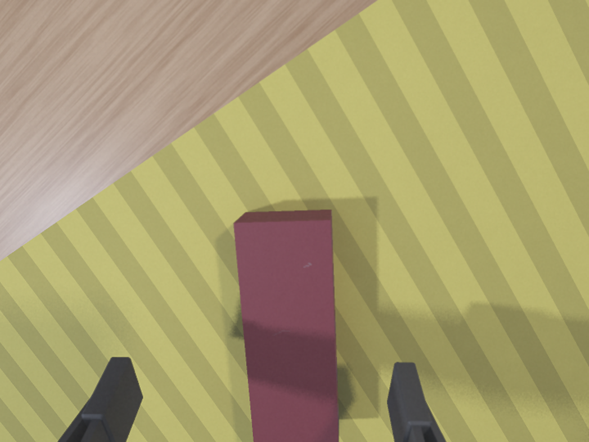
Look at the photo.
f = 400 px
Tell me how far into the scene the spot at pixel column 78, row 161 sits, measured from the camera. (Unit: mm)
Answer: 124
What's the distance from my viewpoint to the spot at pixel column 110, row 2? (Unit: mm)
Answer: 112
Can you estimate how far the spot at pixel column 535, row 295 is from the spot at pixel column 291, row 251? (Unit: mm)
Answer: 73
